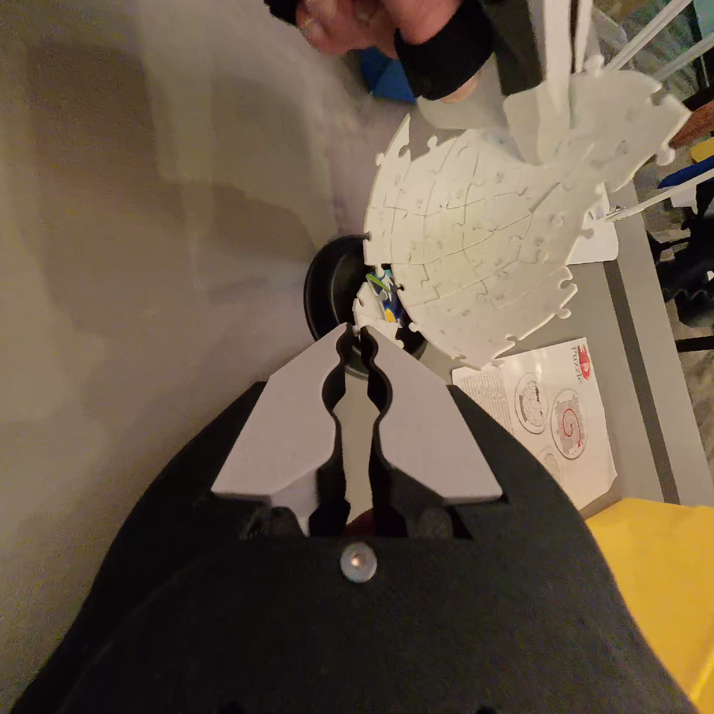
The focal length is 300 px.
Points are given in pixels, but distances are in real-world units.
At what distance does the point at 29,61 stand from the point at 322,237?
0.133 metres

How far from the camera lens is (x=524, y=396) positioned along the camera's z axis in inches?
9.94

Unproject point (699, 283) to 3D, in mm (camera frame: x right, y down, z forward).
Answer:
(1816, -387, 1588)

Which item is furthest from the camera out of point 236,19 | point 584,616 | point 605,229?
point 605,229

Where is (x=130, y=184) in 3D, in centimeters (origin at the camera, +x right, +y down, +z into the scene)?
(-10.0, -7.6, 13.2)

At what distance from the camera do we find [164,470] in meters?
0.068

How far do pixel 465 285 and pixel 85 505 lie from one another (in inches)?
8.26

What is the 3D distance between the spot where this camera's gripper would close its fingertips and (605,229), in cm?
40.1

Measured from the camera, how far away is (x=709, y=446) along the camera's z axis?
104.48 inches

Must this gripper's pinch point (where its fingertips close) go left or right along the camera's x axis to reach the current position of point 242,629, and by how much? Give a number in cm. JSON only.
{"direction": "left", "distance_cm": 1.7}

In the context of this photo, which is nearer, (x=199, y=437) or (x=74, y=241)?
(x=199, y=437)

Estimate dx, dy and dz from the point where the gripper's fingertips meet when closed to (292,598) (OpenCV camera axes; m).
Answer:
(-0.010, 0.051, -0.107)

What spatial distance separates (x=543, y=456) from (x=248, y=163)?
0.990 feet

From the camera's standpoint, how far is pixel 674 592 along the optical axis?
0.161 meters

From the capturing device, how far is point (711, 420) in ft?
9.116

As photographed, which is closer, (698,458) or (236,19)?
(236,19)

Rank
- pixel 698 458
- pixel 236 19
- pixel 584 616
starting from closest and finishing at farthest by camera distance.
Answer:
1. pixel 584 616
2. pixel 236 19
3. pixel 698 458

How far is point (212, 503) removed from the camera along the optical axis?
6.2 cm

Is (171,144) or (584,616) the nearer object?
(584,616)

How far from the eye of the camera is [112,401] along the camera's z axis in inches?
4.72

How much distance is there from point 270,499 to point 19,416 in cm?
11.1

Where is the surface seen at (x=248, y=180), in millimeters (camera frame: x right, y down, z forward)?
(-57, -93, 159)

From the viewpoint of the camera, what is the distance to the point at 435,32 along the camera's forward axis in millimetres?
100

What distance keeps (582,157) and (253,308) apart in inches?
6.82

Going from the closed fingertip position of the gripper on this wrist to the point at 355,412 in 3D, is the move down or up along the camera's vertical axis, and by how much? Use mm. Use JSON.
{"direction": "down", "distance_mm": 47}

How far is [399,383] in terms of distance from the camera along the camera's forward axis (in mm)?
95

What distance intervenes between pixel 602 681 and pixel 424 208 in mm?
185
